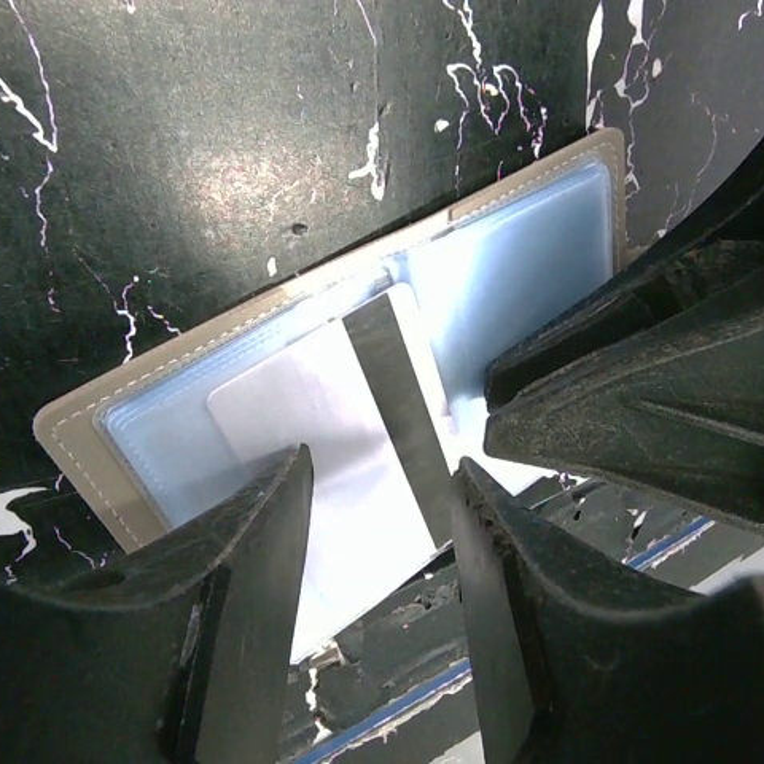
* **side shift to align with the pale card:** Left by 1.7 cm
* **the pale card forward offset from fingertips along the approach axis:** 0.6 cm
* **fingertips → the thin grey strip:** 2.0 cm
